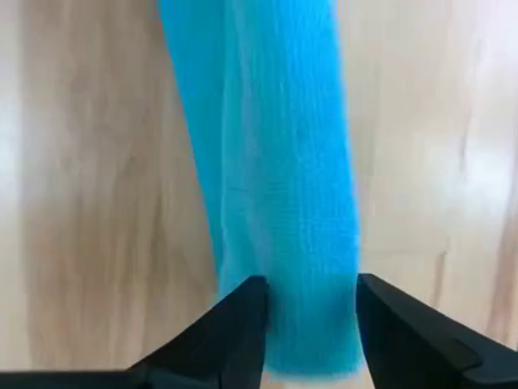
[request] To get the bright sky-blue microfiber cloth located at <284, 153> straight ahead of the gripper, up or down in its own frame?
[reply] Up
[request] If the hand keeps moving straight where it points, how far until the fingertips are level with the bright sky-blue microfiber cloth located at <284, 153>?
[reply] Around 0.8 centimetres
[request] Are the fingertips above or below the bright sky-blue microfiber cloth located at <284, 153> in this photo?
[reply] Below
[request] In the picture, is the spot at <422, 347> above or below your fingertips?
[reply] Below
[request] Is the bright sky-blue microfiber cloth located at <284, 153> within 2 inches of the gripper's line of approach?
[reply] Yes
